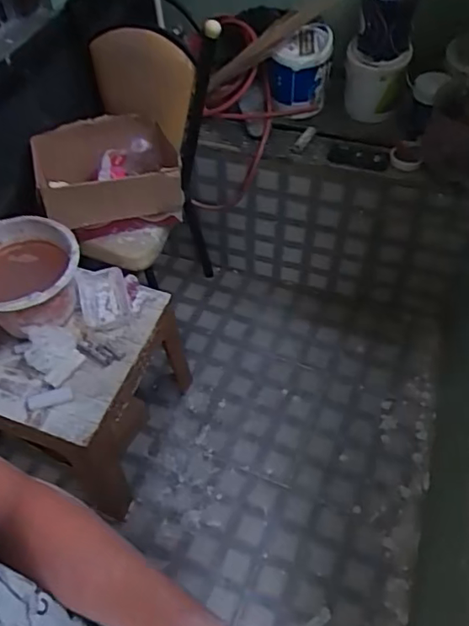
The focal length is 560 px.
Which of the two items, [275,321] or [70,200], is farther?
[275,321]

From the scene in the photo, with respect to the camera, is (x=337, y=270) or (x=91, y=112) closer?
(x=91, y=112)

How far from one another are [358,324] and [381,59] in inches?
32.39

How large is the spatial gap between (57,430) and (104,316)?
31.4 centimetres

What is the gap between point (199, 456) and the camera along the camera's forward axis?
5.322 ft

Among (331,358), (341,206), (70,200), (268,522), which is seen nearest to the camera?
(70,200)

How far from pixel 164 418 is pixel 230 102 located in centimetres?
95.2

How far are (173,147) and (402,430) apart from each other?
3.477 ft

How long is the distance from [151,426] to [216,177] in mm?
773

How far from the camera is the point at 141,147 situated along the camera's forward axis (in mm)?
1471

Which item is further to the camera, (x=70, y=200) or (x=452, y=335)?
(x=452, y=335)

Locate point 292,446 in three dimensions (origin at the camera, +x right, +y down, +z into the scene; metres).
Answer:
(0.173, 0.399, 1.674)

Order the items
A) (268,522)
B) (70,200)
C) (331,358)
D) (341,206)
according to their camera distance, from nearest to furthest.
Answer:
(70,200) → (268,522) → (341,206) → (331,358)

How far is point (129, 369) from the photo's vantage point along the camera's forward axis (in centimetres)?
129.3

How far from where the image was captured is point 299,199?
67.15 inches

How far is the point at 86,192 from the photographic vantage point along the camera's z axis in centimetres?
136.4

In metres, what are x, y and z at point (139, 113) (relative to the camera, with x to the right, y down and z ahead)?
(-0.242, -0.508, 1.428)

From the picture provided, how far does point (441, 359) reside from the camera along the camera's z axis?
1.82 metres

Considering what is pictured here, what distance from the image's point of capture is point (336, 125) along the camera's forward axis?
1.69 metres

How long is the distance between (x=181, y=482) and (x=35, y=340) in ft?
1.97

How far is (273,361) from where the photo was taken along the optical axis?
182.5 centimetres

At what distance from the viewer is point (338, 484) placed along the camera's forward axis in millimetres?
1604

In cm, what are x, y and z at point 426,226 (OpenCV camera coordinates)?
(56.0, -25.3, 165.4)
